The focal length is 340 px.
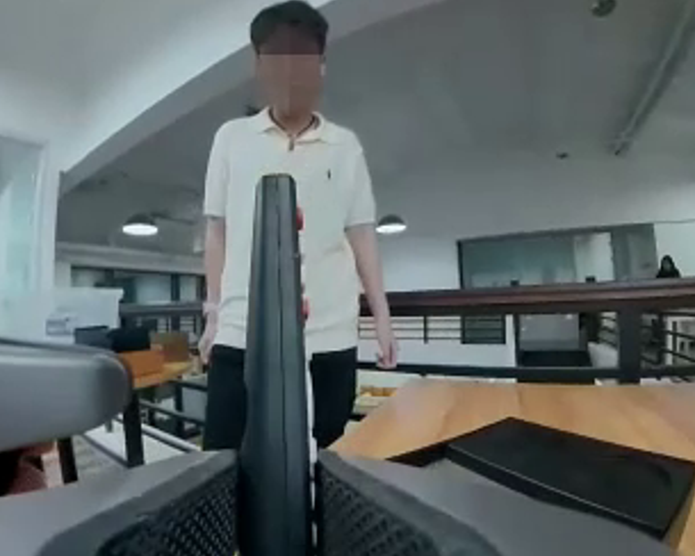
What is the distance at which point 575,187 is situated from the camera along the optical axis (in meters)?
5.425

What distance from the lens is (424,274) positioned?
684.4 centimetres

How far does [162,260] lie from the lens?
5849mm

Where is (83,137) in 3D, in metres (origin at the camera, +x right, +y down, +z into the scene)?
(-2.117, -1.185, 2.176)

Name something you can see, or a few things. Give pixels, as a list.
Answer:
- remote (274, 445)

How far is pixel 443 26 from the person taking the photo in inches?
117.49

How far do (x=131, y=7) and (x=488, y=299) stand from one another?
3309mm

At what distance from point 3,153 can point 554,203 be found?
7.364 m

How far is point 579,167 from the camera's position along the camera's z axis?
17.530ft

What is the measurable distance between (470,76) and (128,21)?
11.843 ft

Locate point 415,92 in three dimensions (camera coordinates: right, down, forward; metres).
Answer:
(0.905, -2.266, 4.013)

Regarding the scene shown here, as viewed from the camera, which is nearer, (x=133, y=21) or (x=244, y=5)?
(x=244, y=5)

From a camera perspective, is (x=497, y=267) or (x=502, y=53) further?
(x=497, y=267)

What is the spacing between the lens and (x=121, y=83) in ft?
6.446

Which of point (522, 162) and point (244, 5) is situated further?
point (522, 162)

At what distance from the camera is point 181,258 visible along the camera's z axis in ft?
20.120

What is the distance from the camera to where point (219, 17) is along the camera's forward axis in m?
1.536

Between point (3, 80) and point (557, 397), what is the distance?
4.010 metres
